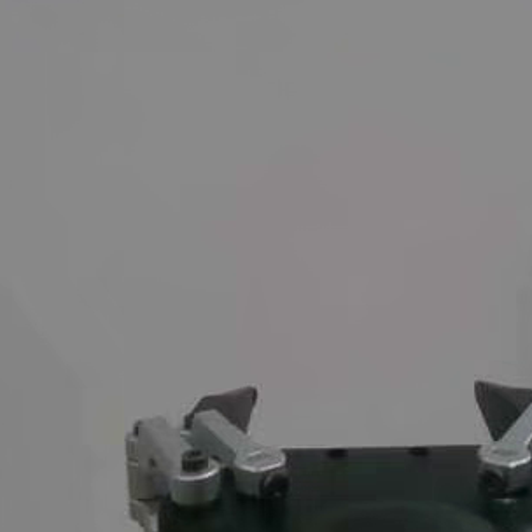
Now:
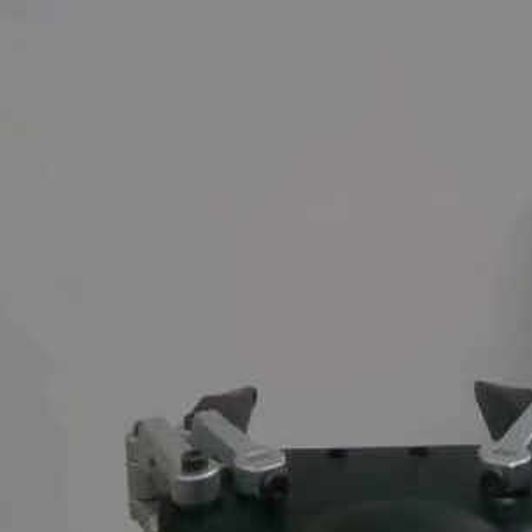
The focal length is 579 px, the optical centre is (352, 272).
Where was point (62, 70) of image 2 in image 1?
[93, 91]
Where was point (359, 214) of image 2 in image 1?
[389, 228]
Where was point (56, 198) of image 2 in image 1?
[91, 218]
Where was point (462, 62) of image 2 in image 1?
[493, 69]
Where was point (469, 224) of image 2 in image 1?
[501, 236]
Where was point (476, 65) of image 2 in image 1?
[507, 72]
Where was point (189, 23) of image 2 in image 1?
[217, 39]
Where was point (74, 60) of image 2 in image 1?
[105, 80]
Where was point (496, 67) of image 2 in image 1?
[527, 73]
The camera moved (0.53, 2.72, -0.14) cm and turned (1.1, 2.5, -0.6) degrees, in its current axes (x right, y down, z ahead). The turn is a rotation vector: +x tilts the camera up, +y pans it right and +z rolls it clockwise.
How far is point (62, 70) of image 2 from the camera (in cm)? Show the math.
Match in image 1: (93, 91)
Lens distortion: small
Without the rotation = (93, 91) rotated by (-1.1, -2.5, 0.6) degrees = (66, 97)
Shift in y = 97 - 70 = 27 px
Pixels from centre = 97 - 272 = -175 px
Depth = (focal length * move down - pixels from centre * move ahead) / shift = (579 * 2.72 - (-175) * (-0.14)) / 27 = (1574.88 - 24.5) / 27 = 1550.38 / 27 = 57.4 cm
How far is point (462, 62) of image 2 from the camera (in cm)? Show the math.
Match in image 1: (493, 69)
Lens distortion: small
Without the rotation = (493, 69) rotated by (-1.1, -2.5, 0.6) degrees = (468, 85)
Shift in y = 85 - 62 = 23 px
Pixels from centre = 85 - 272 = -187 px
Depth = (focal length * move down - pixels from centre * move ahead) / shift = (579 * 2.72 - (-187) * (-0.14)) / 23 = (1574.88 - 26.18) / 23 = 1548.7 / 23 = 67.3 cm
